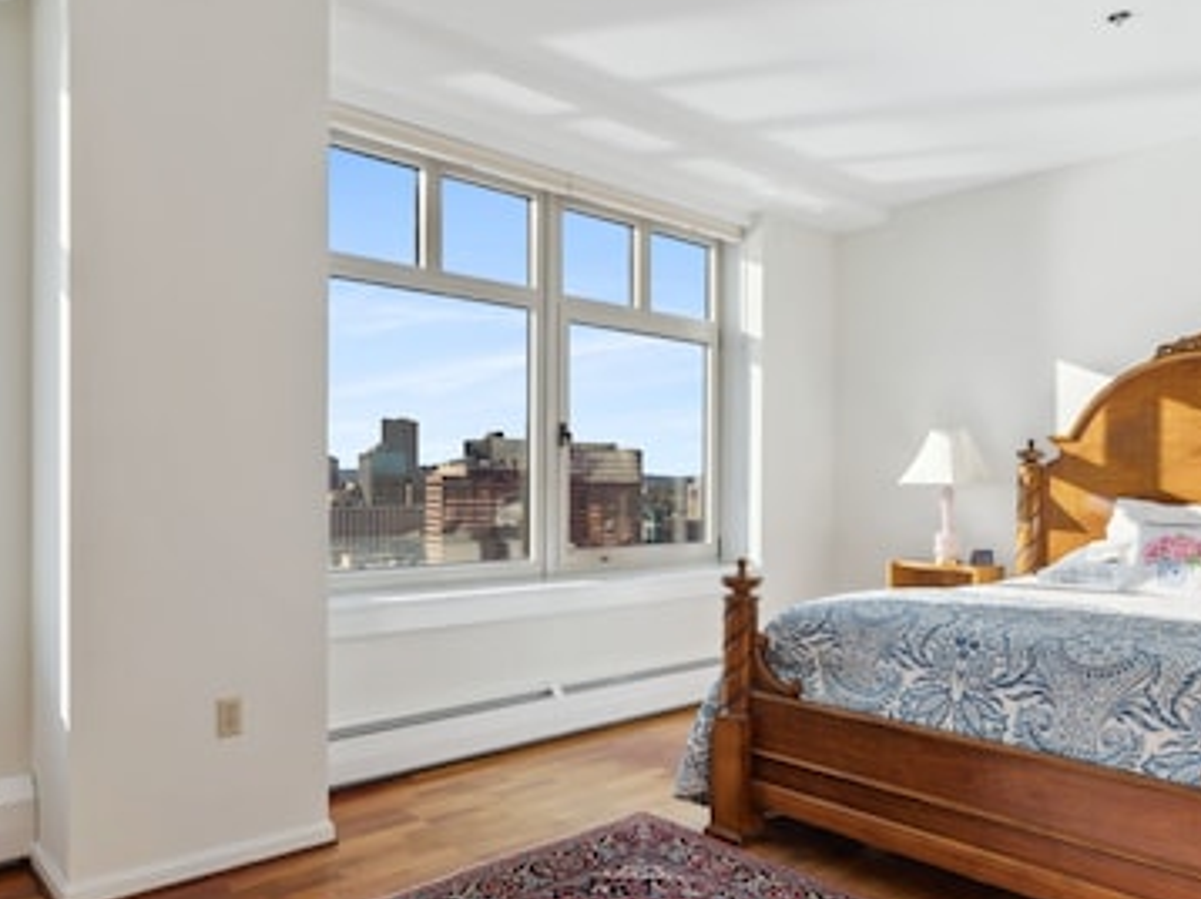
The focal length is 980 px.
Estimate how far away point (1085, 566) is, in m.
3.539
